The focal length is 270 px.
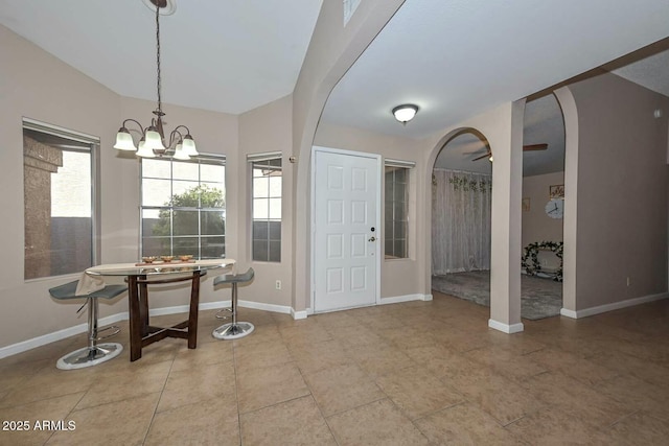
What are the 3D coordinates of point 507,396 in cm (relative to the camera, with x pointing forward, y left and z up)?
(191, -123, -123)

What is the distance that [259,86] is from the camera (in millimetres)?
3287

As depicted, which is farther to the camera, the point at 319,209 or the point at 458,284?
the point at 458,284

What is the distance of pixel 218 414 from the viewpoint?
68.6 inches

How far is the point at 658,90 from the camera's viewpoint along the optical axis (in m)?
4.07

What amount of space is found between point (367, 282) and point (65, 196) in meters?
3.78

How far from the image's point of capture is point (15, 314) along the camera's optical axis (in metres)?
2.49

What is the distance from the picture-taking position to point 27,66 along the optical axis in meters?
2.53

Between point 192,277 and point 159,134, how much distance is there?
1.32m

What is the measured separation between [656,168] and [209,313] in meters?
7.02

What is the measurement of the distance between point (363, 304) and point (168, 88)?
12.4 ft

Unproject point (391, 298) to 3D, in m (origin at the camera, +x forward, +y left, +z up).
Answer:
(4.16, -0.88, -1.16)

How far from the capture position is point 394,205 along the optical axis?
4312 mm

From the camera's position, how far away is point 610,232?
3809 mm

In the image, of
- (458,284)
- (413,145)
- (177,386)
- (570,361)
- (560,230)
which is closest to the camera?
(177,386)

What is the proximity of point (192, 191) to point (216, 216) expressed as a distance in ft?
1.50

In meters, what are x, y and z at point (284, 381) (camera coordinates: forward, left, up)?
(2.09, 0.39, -1.23)

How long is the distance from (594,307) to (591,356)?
1672 mm

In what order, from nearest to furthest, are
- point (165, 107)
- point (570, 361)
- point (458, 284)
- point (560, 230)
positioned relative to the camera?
point (570, 361)
point (165, 107)
point (458, 284)
point (560, 230)

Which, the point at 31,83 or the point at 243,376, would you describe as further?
the point at 31,83

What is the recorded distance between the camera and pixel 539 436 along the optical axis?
1.56m

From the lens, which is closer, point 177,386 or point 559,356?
point 177,386

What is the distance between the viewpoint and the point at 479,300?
4266 millimetres
